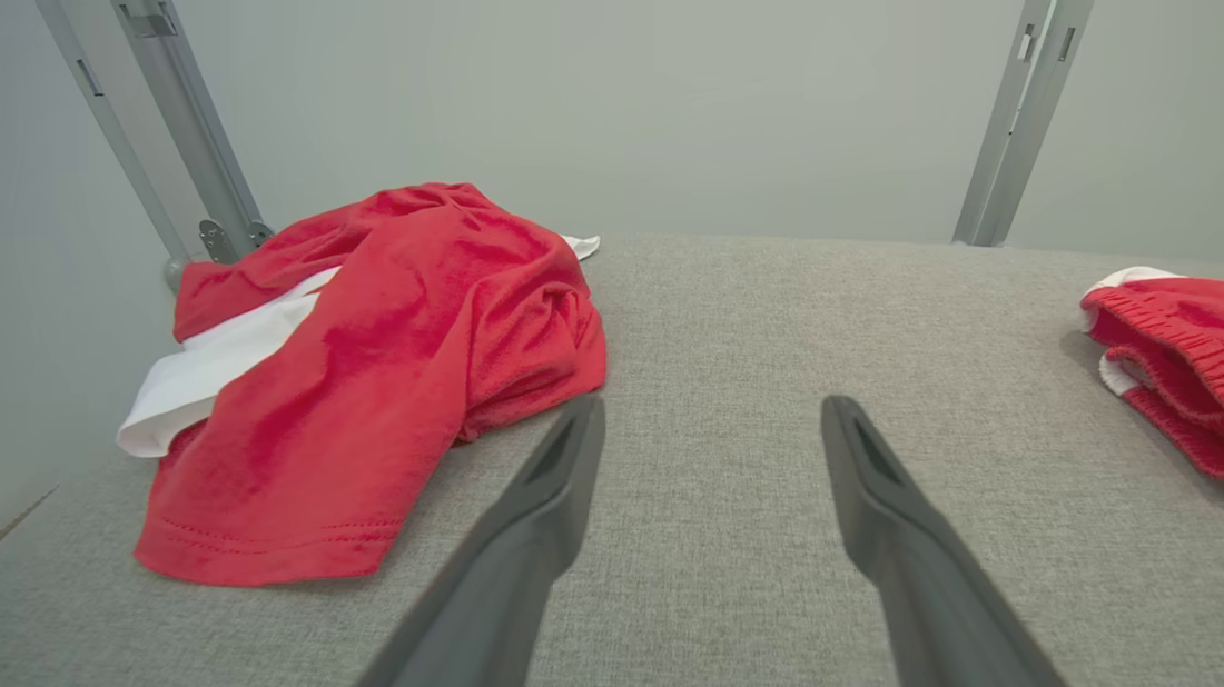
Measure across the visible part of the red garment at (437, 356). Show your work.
True size: about 20.1 cm
Edge pixels: (160, 466), (589, 297)
Apparent size = sqrt((589 - 160)^2 + (466 - 297)^2) = 461 px
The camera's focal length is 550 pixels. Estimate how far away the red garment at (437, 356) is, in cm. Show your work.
Distance from the camera = focal length * true size / apparent size = 550 * 20.1 / 461 = 24.0 cm
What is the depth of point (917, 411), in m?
0.252
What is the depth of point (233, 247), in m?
0.766
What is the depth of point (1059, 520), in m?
0.206
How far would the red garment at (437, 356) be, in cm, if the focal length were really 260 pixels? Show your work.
Distance from the camera = focal length * true size / apparent size = 260 * 20.1 / 461 = 11.3 cm
